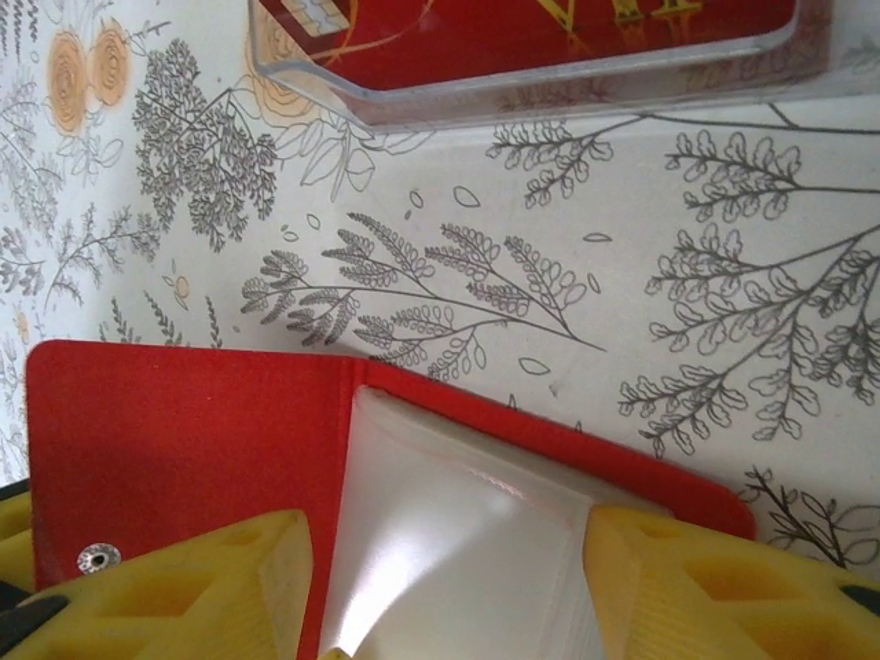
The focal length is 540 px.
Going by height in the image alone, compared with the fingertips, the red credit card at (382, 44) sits higher.
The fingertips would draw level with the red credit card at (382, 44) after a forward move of 3.7 cm.
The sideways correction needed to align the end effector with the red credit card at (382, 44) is 1.2 cm to the left.
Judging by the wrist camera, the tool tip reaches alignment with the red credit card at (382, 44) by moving up.
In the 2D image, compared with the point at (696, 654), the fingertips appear higher.
